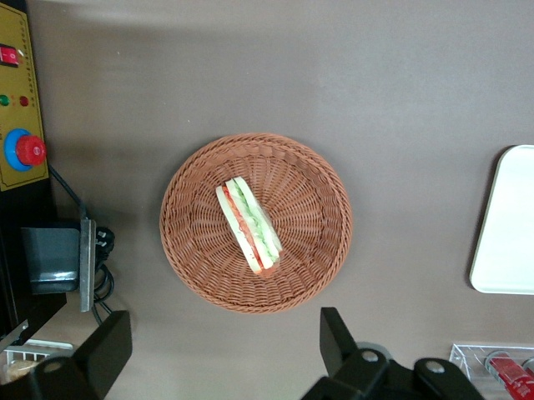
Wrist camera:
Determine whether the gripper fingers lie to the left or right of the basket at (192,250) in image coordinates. Right.
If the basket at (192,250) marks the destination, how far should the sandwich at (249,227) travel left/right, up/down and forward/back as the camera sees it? Left 4.0 inches, down 1.8 inches and forward 3.4 inches.
